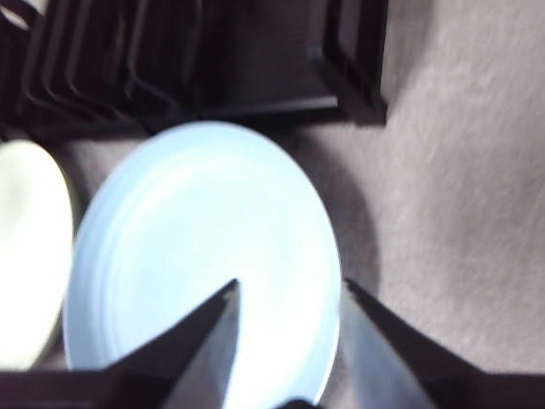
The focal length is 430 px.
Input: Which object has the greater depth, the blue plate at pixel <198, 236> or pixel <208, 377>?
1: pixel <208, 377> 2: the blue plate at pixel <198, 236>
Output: 2
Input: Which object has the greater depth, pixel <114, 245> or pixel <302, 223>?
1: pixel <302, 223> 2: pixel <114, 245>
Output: 2
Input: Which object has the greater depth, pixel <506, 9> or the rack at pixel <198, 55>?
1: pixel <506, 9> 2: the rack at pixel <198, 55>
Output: 2
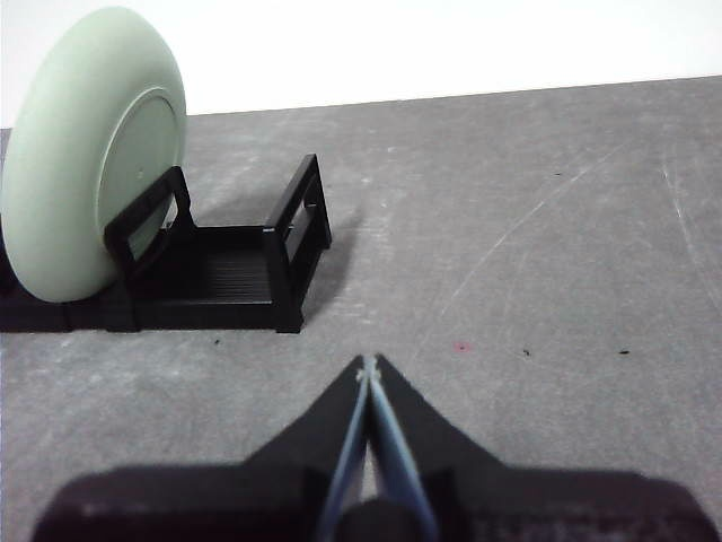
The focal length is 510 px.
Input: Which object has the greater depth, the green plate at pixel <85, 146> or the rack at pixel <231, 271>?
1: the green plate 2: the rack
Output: 2
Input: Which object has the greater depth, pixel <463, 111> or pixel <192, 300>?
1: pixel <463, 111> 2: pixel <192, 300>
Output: 1
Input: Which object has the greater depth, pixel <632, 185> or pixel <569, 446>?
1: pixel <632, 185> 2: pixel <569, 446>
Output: 1
